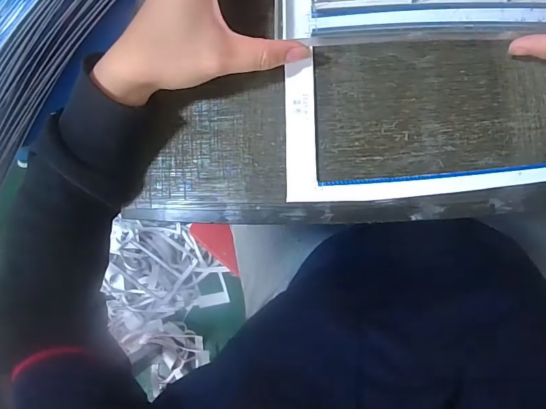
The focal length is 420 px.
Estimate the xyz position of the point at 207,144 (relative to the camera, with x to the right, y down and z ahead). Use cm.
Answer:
(-4.5, -4.0, 28.4)

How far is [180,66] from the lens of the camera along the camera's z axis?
24.0 cm

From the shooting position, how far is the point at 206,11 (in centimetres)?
23.4

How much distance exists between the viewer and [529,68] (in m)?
0.241

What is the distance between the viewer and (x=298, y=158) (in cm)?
27.2

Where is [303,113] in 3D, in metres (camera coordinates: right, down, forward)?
(0.020, -0.060, 0.271)

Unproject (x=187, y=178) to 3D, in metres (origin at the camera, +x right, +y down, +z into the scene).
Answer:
(-0.059, -0.017, 0.287)

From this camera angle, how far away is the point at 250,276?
1.906 feet

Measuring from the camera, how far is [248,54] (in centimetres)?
24.4

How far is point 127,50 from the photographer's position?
0.244 metres

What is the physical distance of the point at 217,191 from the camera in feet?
0.928

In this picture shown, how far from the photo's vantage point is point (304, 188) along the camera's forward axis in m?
0.272
